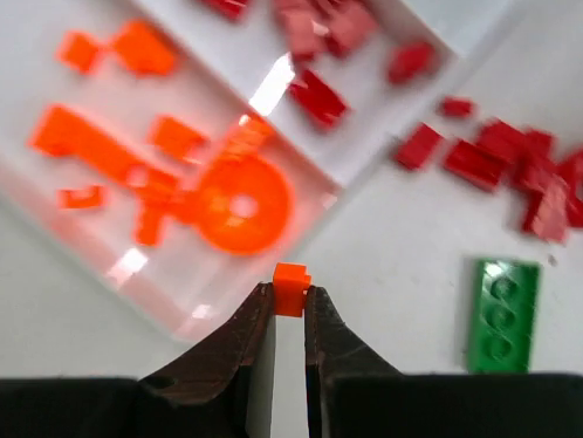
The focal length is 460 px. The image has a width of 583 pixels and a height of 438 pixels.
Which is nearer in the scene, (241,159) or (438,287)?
(241,159)

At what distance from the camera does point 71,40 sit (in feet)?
0.725

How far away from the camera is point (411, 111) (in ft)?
0.744

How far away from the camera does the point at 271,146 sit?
0.229 meters

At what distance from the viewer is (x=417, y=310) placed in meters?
0.246

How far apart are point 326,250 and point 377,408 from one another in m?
0.213

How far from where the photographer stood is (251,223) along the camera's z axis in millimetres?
226

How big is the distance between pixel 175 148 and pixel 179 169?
14 millimetres

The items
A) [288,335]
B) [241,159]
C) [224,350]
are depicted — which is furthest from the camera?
[288,335]

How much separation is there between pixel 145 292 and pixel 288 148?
0.104 m

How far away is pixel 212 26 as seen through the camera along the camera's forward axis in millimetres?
233

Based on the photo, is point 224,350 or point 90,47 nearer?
point 224,350

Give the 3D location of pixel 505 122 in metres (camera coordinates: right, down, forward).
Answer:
(0.115, -0.052, 0.244)

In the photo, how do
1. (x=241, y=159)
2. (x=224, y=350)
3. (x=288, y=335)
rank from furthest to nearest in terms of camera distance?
1. (x=288, y=335)
2. (x=241, y=159)
3. (x=224, y=350)

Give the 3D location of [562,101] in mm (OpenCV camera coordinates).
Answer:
(147, -64, 246)

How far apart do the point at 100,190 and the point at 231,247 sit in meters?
0.073

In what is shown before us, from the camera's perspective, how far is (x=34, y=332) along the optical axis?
0.238 m

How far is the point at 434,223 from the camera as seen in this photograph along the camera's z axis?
245 millimetres

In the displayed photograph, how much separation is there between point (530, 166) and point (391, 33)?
0.322 feet

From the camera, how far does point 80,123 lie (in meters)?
0.219

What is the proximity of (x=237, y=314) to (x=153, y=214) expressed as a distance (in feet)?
0.427

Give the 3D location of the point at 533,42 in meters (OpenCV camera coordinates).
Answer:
(0.129, -0.094, 0.244)
